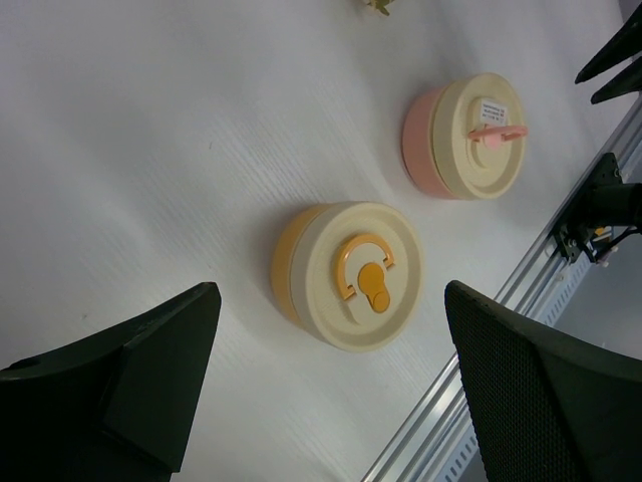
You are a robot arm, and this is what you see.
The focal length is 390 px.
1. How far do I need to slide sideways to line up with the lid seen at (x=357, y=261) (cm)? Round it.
Right: 2 centimeters.
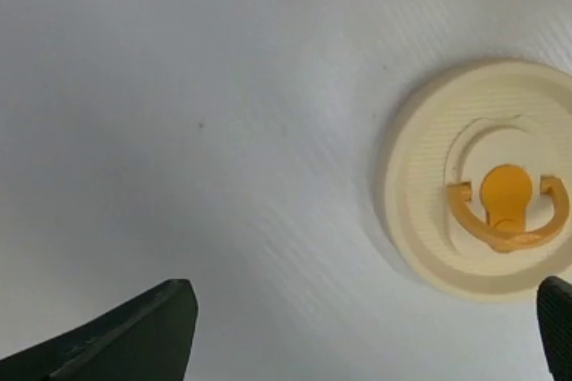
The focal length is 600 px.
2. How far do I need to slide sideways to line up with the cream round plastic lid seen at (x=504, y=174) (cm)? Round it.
Right: 7 centimeters.
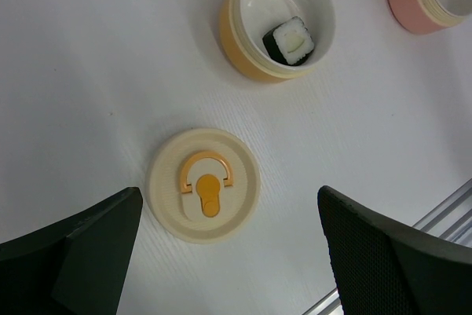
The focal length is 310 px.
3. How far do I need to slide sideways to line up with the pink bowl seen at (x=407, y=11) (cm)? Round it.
Right: 23 centimeters.
